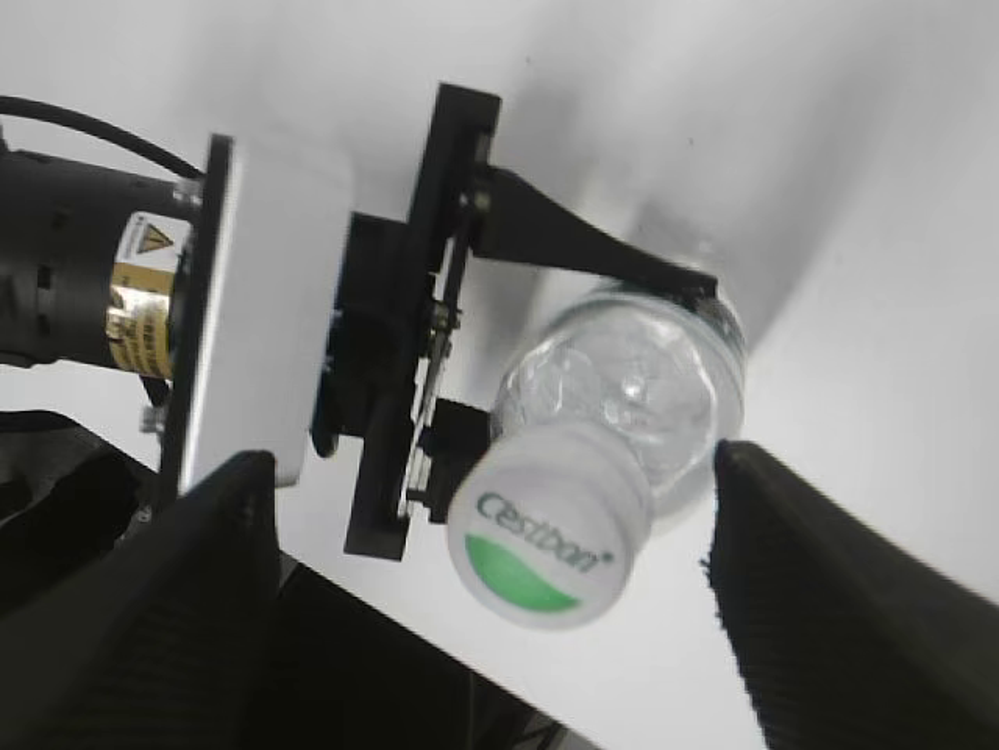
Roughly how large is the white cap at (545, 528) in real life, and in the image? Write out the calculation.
Real size ≈ 3.6 cm
Endpoints: (504, 617), (594, 426)
Apparent size = √((594 − 504)² + (617 − 426)²) = 211 px
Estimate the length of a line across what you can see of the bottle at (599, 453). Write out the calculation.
Real size ≈ 5.5 cm
Endpoints: (495, 405), (699, 499)
Apparent size = √((699 − 495)² + (499 − 405)²) = 225 px
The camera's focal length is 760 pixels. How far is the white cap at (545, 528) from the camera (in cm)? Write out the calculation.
Distance from the camera = focal length × real size ÷ apparent size = 760 × 3.6 ÷ 211 = 13.0 cm
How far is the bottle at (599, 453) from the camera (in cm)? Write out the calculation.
Distance from the camera = focal length × real size ÷ apparent size = 760 × 5.5 ÷ 225 = 18.6 cm
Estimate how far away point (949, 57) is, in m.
0.238
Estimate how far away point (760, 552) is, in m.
0.100
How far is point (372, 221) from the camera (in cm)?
20.6
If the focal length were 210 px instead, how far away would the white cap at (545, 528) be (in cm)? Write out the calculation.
Distance from the camera = focal length × real size ÷ apparent size = 210 × 3.6 ÷ 211 = 3.6 cm
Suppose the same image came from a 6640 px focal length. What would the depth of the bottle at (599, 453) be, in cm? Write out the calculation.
Distance from the camera = focal length × real size ÷ apparent size = 6640 × 5.5 ÷ 225 = 162.3 cm
